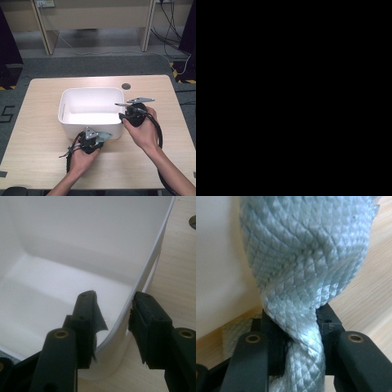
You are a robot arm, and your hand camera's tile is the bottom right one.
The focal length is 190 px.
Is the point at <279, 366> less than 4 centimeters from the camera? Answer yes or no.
no
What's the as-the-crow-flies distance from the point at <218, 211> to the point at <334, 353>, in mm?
~155 millimeters
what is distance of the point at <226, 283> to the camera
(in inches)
~5.3 inches
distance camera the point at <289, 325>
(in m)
~0.075 meters
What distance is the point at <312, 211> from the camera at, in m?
~0.068 meters
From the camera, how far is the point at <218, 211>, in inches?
~6.4 inches
